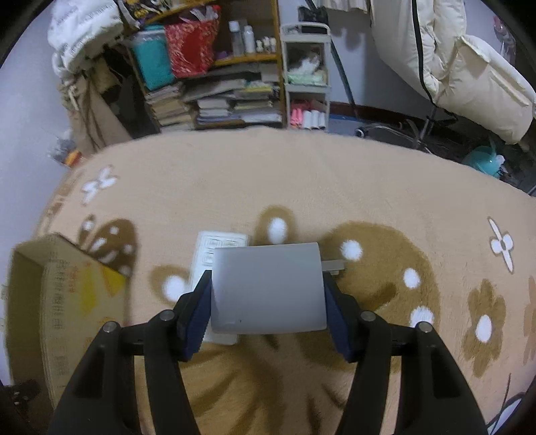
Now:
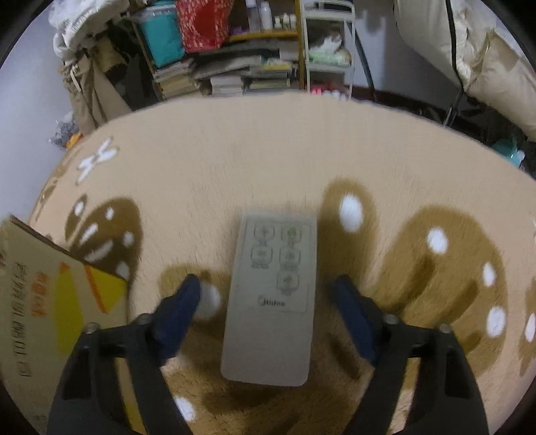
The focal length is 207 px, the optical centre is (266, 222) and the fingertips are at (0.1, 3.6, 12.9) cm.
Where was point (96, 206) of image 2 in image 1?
[103, 224]
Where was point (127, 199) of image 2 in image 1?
[127, 220]
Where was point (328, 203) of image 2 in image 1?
[262, 224]
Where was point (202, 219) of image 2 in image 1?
[184, 234]
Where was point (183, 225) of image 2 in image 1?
[169, 238]
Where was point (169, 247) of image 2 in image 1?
[157, 254]
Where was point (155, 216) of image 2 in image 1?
[148, 232]
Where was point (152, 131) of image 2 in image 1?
[144, 164]
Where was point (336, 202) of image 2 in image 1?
[266, 223]
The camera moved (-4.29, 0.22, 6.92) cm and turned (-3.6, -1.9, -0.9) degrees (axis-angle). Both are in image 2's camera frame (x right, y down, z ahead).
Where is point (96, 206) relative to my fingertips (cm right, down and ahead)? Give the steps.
Same point in image 1: (103, 224)
Lens distortion: too large to triangulate
Estimated depth ≈ 17.2 cm
Right of the camera ≈ -18.9 cm
Down from the camera ≈ -1.8 cm
From the fingertips = (right, down, depth) - fingertips = (-18.9, -1.8, 17.2) - (0.1, 3.6, 12.9) = (-19.0, -5.4, 4.3) cm
Between the fingers? no
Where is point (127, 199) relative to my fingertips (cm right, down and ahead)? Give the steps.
Same point in image 1: (127, 220)
Lens distortion: too large to triangulate
Estimated depth ≈ 17.1 cm
Right of the camera ≈ -13.8 cm
Down from the camera ≈ -2.3 cm
From the fingertips = (right, down, depth) - fingertips = (-13.8, -2.3, 17.1) - (0.1, 3.6, 12.9) = (-13.9, -5.9, 4.2) cm
Between the fingers? no
